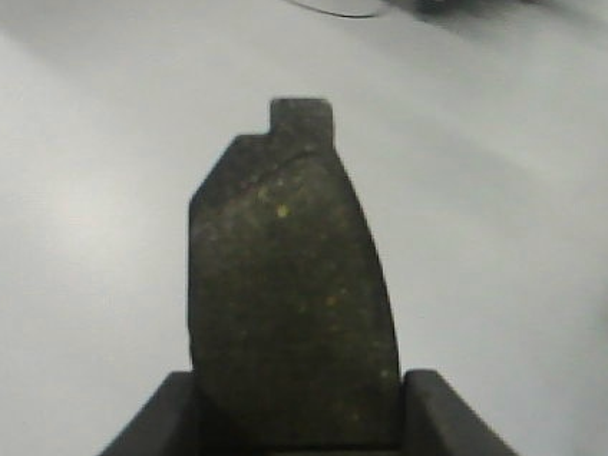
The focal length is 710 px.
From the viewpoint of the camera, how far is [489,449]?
92 millimetres

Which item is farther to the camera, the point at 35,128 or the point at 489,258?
the point at 35,128

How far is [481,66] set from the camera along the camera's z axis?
218.6 centimetres

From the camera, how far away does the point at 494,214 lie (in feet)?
5.610

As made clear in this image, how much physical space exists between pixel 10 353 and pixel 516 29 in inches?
72.54

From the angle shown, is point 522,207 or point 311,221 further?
point 522,207

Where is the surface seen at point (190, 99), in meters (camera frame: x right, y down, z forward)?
(-0.319, -0.358, 1.979)

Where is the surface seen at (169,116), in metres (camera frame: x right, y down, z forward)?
(-0.363, -0.300, 1.915)

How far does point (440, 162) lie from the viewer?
1.847m

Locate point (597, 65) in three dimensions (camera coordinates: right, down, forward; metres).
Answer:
(0.909, -0.505, 2.220)

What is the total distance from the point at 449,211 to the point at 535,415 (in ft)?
1.838

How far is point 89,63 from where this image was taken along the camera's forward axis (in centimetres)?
207.2

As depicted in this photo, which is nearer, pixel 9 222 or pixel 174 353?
pixel 174 353

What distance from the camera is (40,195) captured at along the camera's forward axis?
64.91 inches

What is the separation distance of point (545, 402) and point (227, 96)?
1178mm

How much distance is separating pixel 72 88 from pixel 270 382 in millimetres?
2011

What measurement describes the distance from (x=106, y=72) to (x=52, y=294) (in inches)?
33.18

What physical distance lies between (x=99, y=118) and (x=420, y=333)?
103.4cm

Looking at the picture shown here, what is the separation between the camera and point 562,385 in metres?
1.369

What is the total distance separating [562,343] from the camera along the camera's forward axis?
56.74 inches

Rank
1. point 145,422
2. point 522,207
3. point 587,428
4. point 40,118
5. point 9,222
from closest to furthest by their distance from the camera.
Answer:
1. point 145,422
2. point 587,428
3. point 9,222
4. point 522,207
5. point 40,118

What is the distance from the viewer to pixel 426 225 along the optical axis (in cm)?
167.5

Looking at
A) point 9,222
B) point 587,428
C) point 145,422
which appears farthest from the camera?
point 9,222
